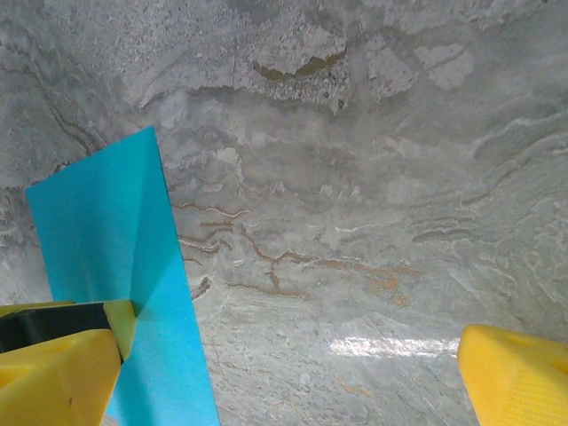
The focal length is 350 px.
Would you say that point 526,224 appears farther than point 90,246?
No

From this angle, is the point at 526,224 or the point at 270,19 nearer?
the point at 526,224

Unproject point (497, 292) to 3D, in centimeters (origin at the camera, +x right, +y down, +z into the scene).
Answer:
(6.2, 2.3, 10.1)

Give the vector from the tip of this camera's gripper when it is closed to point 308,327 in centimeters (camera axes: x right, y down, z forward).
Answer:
(0.9, 1.2, 5.1)

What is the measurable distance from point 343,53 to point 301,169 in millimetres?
43

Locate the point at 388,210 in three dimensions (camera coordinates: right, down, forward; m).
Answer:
(0.035, -0.001, 0.116)

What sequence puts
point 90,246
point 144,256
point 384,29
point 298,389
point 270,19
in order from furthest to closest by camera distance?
point 90,246 → point 144,256 → point 298,389 → point 270,19 → point 384,29

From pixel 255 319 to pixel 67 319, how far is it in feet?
0.317

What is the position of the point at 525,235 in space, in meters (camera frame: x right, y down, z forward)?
(0.066, 0.006, 0.095)

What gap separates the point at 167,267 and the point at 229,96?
10.3 centimetres

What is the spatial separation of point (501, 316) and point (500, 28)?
0.263 feet

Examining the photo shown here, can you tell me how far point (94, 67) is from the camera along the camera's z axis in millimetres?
206

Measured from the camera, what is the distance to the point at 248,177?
0.491 ft

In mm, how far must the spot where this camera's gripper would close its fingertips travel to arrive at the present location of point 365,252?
46

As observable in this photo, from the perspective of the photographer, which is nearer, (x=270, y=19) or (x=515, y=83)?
(x=515, y=83)

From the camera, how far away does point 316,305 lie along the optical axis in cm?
14.0

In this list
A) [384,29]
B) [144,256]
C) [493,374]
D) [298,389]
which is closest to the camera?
[493,374]

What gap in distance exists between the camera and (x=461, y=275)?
0.106 meters

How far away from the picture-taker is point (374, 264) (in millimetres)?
122

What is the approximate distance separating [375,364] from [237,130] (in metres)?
0.109

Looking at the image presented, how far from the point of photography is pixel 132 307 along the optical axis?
22.4 cm

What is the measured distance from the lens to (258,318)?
16.0cm

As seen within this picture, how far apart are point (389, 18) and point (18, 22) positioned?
28.5 cm

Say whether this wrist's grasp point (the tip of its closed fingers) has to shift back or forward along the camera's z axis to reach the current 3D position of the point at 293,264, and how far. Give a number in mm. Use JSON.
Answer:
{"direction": "forward", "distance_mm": 50}

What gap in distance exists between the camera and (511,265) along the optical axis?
0.098 meters

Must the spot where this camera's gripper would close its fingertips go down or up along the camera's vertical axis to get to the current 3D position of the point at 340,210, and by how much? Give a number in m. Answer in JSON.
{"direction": "up", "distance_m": 0.036}

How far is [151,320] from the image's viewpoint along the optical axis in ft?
0.707
